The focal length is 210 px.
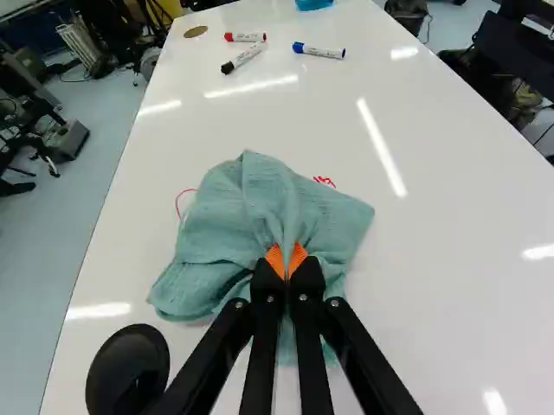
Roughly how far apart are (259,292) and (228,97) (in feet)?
1.299

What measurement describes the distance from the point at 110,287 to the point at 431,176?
390mm

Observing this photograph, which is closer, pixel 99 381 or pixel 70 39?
pixel 99 381

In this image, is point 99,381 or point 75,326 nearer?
point 99,381

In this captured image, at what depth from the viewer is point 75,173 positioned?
161.5 cm

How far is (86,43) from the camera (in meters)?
2.422

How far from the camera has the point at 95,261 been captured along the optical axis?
0.792 feet

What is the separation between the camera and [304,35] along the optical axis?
1.595ft

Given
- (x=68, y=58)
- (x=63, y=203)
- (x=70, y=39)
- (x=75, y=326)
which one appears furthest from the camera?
(x=68, y=58)

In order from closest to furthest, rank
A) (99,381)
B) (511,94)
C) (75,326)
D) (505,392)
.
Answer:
(505,392) < (99,381) < (75,326) < (511,94)

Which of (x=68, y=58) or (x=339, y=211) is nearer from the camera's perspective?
(x=339, y=211)

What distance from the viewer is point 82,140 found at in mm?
1797

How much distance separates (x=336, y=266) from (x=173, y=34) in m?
0.826

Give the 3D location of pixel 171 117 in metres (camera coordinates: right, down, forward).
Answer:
(-0.215, -0.185, 0.385)

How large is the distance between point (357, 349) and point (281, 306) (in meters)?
0.053

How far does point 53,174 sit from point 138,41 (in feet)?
6.035

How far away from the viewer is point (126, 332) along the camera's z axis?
0.192 m

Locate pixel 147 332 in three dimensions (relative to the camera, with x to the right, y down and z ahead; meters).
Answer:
(-0.130, 0.110, 0.191)

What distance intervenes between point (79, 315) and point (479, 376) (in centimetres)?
36.9

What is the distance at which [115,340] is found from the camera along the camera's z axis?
188 millimetres

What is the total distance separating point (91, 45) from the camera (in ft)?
8.171

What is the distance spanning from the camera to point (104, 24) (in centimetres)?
224.6

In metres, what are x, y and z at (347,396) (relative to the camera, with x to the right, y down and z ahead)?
(0.047, 0.138, 0.156)
